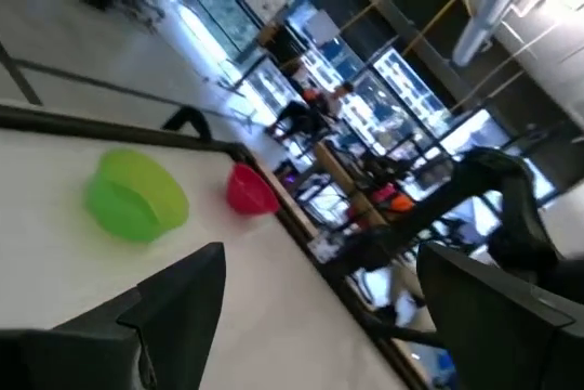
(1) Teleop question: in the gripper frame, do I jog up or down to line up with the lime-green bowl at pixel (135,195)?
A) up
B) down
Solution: B
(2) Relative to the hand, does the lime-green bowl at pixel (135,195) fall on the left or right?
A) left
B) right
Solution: A
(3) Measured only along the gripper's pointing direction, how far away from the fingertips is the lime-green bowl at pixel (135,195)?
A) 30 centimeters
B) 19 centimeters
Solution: A
